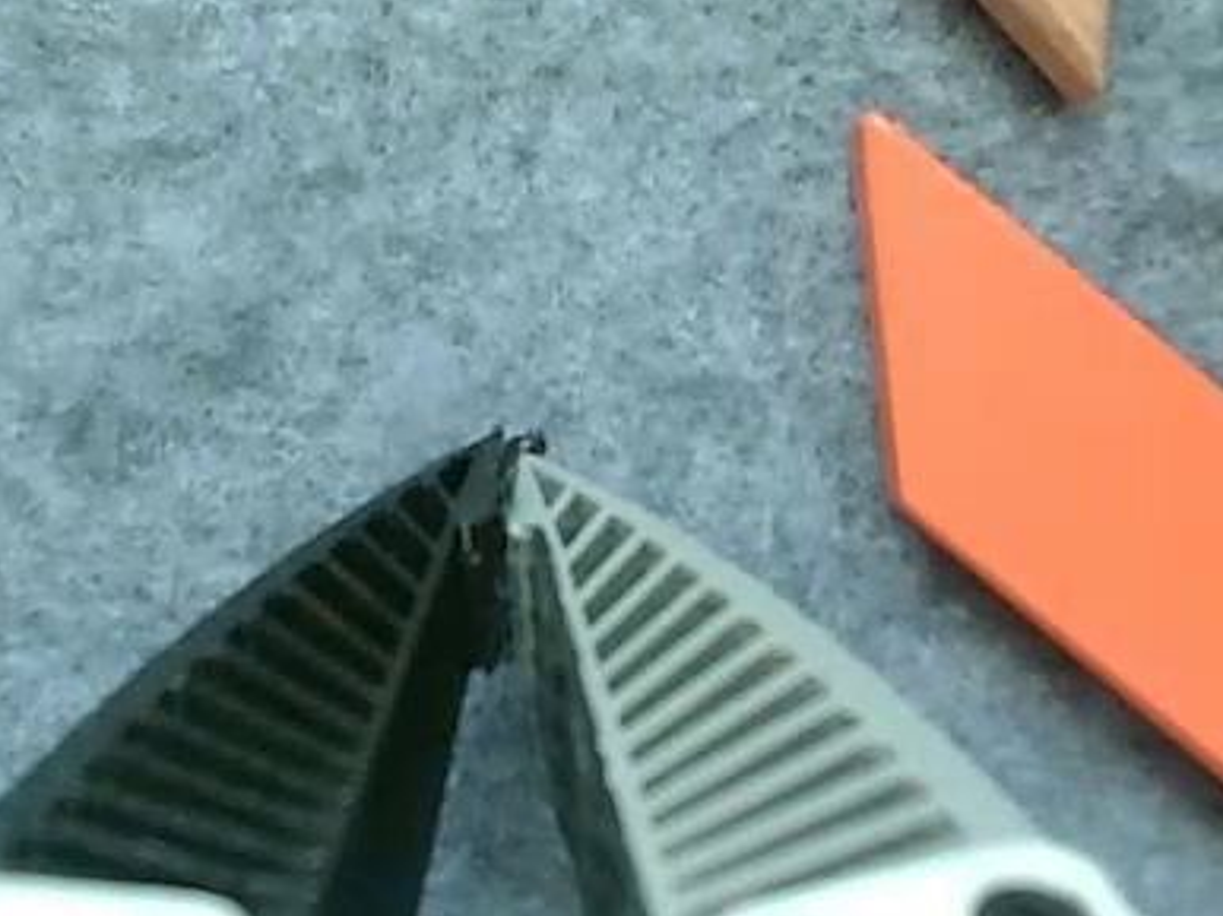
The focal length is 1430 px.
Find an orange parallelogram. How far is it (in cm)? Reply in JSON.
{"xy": [1113, 489], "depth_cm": 12.0}
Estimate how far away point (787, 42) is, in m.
0.133
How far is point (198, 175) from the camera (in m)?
0.135
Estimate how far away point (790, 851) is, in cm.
8.1
